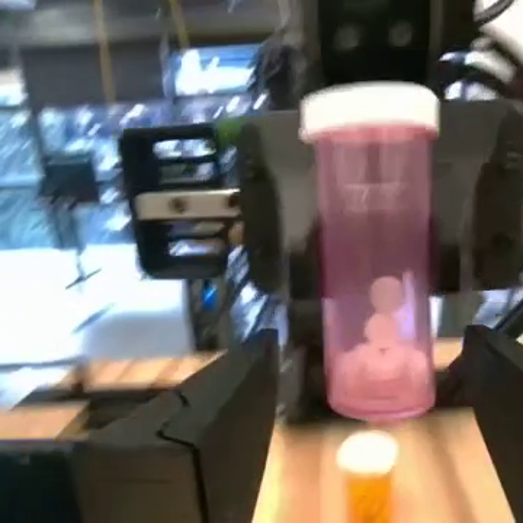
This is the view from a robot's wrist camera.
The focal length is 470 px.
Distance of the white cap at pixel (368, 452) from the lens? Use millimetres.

385 mm.

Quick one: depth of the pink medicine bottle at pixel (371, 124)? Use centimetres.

8.6 cm.

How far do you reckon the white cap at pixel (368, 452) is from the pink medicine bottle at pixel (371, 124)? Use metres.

0.350 m.

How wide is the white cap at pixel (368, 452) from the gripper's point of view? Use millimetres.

49 mm.

